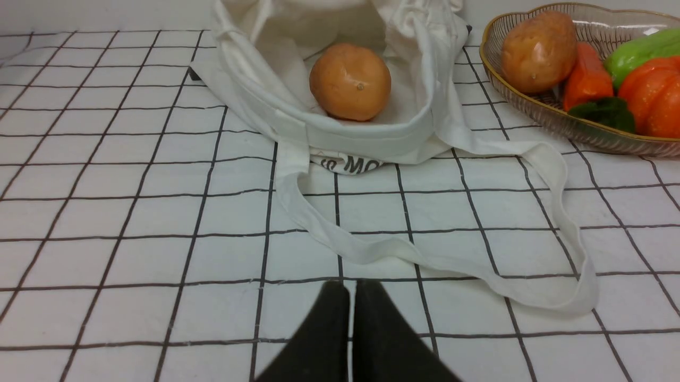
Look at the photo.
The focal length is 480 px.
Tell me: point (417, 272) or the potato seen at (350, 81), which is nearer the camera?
Point (417, 272) is closer.
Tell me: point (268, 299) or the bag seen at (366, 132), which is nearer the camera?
Point (268, 299) is closer.
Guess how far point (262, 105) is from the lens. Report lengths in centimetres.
Roughly 35.3 centimetres from the viewpoint.
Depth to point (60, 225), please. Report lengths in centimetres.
About 32.2 centimetres.
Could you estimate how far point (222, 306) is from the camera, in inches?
Close to 10.9 inches.
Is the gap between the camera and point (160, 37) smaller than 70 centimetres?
yes
